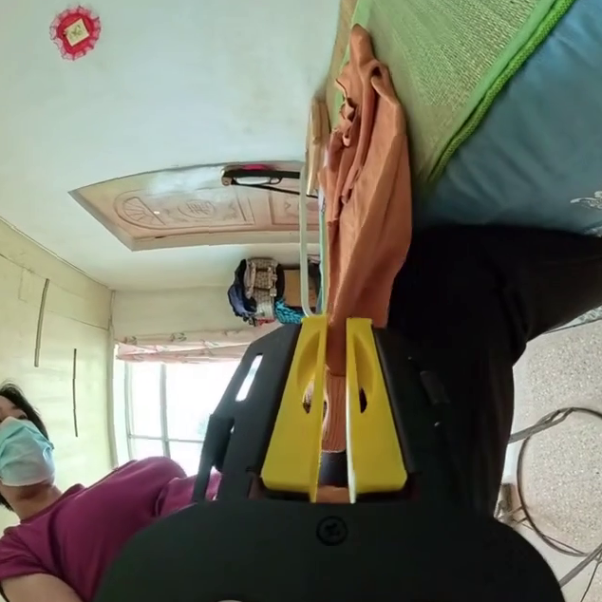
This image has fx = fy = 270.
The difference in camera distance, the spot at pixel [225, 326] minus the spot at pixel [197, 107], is 224 cm.
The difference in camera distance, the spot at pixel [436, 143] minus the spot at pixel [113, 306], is -313 cm.
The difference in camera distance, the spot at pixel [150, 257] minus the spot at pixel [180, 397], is -69 cm.
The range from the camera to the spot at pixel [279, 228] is 233 cm.
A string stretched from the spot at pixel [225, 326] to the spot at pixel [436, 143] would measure 328 cm.
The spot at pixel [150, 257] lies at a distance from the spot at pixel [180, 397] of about 185 cm.
